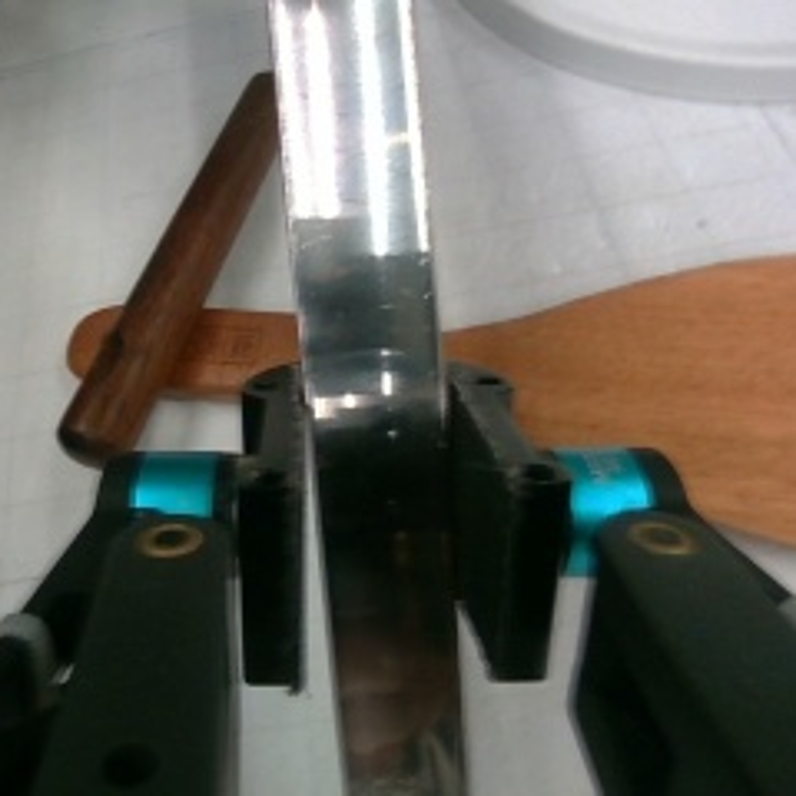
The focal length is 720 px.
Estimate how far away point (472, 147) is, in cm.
21.5
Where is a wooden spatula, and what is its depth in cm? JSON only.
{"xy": [794, 369], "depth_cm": 15.8}
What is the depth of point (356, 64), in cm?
8.8
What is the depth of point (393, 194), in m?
0.087
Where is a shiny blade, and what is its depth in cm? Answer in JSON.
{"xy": [346, 74], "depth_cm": 8.8}
